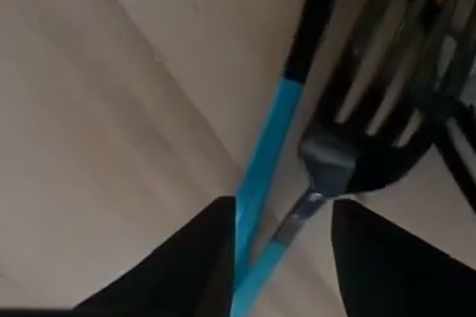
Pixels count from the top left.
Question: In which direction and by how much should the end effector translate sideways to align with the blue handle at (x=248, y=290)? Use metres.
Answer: I'd say 0.01 m to the left.

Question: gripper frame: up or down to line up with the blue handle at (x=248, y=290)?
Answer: The gripper should go down.

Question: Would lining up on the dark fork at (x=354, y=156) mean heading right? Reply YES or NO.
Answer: YES

